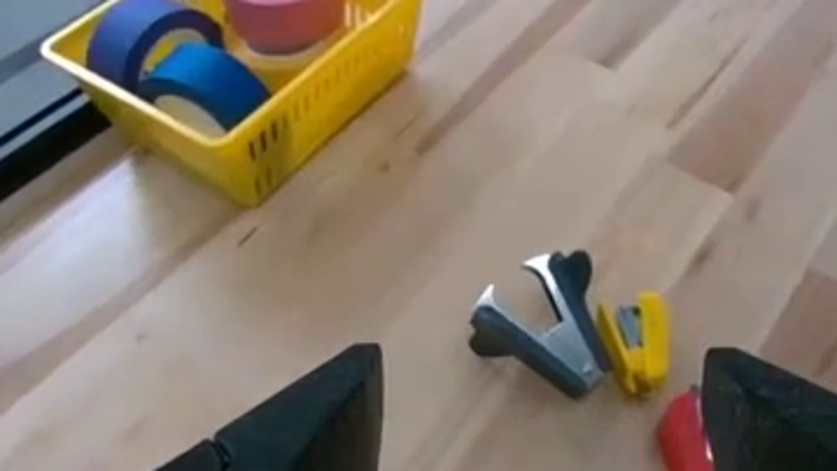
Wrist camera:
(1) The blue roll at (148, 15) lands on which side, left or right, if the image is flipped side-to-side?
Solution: Right.
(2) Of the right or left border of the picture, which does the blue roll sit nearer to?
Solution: Left.
